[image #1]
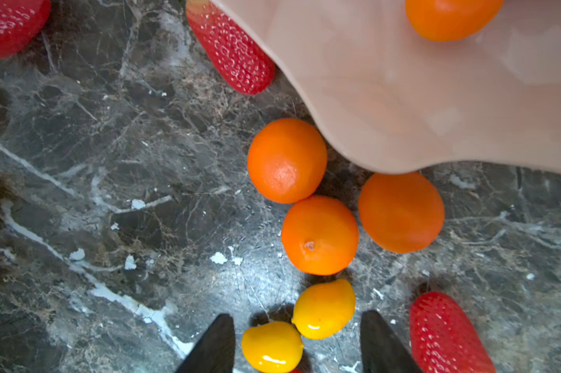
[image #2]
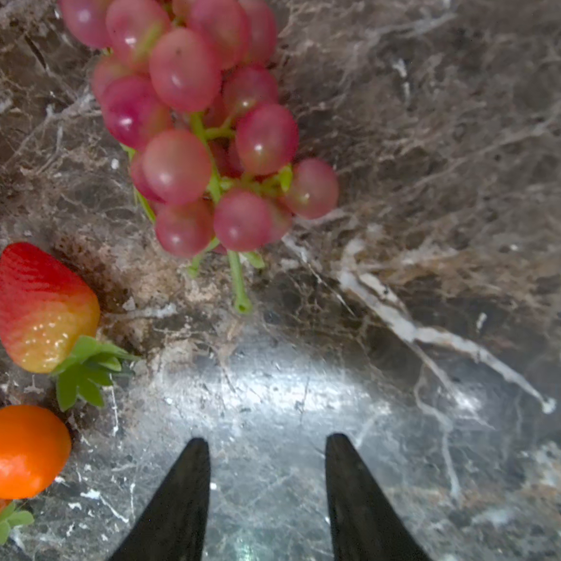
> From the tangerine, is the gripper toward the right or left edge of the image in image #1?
left
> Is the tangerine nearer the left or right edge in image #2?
left
